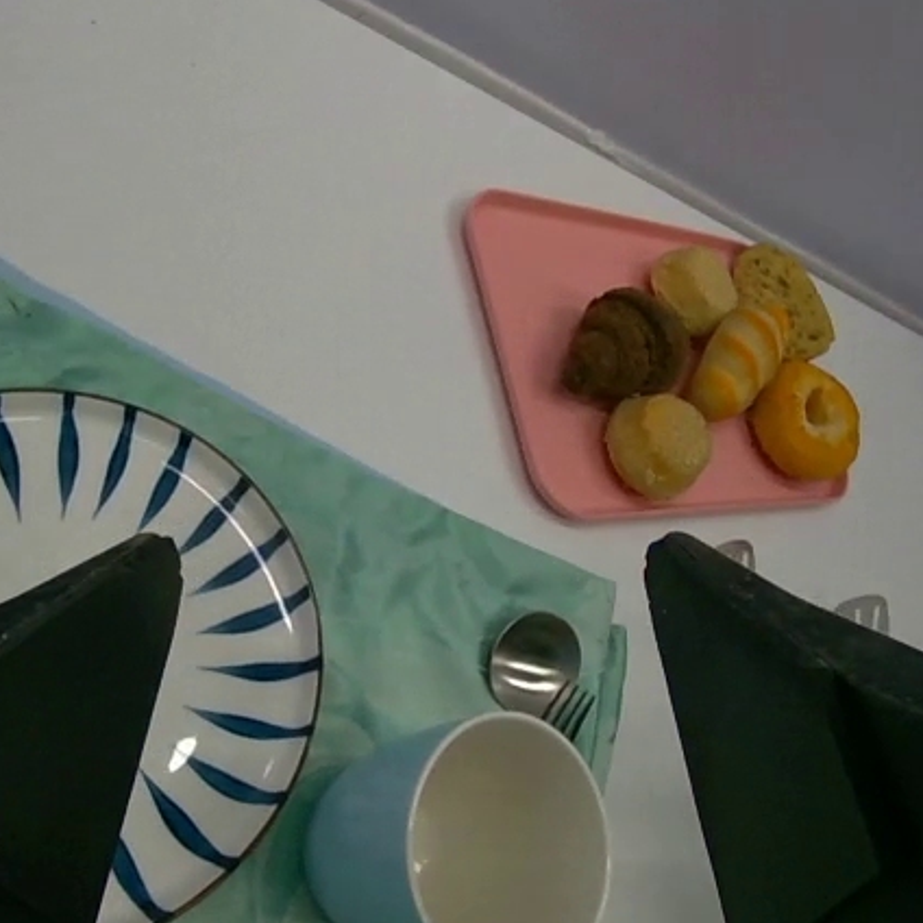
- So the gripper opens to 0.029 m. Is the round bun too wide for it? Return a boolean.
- True
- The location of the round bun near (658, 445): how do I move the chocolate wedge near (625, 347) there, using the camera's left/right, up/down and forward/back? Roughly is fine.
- Right by 0.02 m, down by 0.06 m, back by 0.01 m
